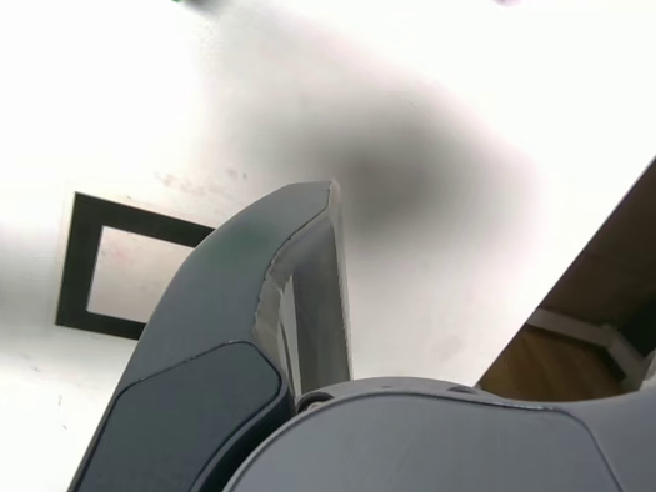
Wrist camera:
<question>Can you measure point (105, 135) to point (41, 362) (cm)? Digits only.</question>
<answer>18.5</answer>
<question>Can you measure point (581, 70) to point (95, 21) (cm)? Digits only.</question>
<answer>25.7</answer>
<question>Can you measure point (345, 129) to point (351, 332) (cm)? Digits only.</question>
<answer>15.6</answer>
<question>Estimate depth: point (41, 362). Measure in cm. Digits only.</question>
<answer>34.5</answer>
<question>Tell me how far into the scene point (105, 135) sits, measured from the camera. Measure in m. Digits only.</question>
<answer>0.260</answer>
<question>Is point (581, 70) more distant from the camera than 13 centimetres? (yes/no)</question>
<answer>yes</answer>
